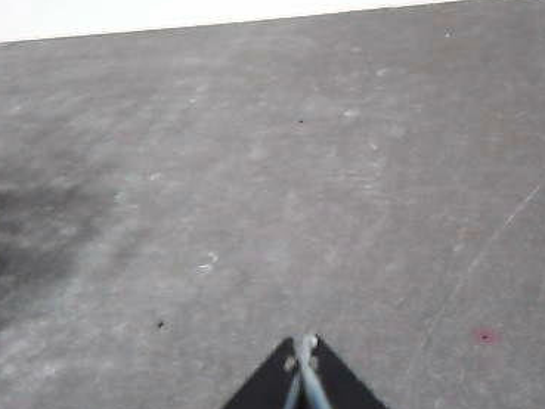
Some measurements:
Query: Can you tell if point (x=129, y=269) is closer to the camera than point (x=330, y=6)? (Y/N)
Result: Y
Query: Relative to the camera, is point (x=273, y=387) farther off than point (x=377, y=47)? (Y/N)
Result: N
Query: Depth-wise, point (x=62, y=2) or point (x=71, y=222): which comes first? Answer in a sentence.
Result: In this photo, of point (x=62, y=2) and point (x=71, y=222), the one closer to the camera is point (x=71, y=222).
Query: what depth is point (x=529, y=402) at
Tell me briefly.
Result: Point (x=529, y=402) is at a depth of 257 millimeters.
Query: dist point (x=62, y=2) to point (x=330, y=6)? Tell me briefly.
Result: Between point (x=62, y=2) and point (x=330, y=6), the distance is 329 millimeters.
